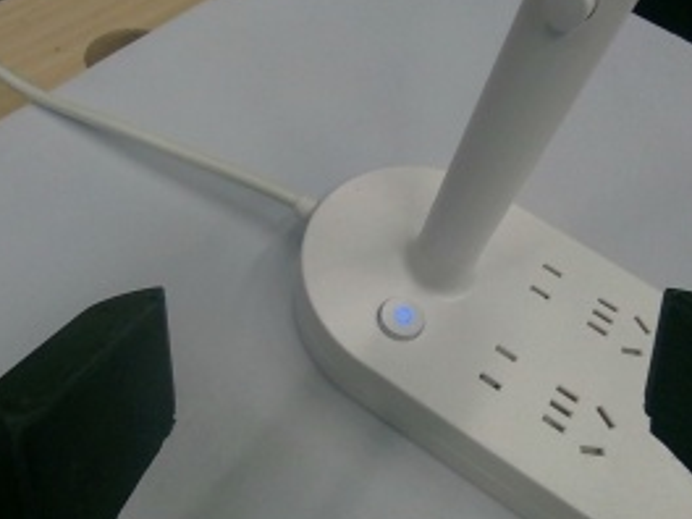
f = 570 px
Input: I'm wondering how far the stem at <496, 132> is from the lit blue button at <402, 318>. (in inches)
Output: 2.9 in
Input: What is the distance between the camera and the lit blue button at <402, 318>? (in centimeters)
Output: 19.4 cm
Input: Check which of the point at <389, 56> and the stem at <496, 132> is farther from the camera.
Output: The point at <389, 56>
